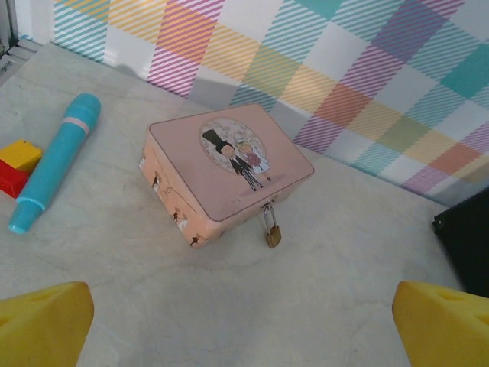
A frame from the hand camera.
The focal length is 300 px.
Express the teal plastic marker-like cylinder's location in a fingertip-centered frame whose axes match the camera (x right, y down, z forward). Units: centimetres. -23.4, -13.9, 34.6
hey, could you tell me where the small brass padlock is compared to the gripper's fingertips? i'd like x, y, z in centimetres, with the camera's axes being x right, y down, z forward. 5.4, 5.0, 39.8
